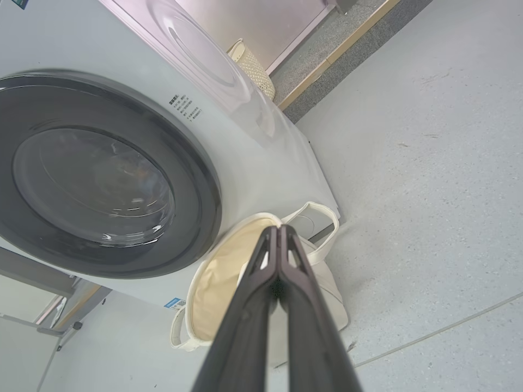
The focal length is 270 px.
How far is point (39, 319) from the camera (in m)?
2.079
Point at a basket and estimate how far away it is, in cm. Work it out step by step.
Position in the image: (240, 53)
Edges: (233, 44), (274, 94)
Size in pixels = sqrt((274 - 233)**2 + (94 - 44)**2) = 65 px
Real size ~ 24.5 cm
Distance from the camera = focal length * real size / size in pixels = 270 * 24.5 / 65 = 101.8 cm
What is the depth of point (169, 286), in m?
0.752
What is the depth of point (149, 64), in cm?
40.1
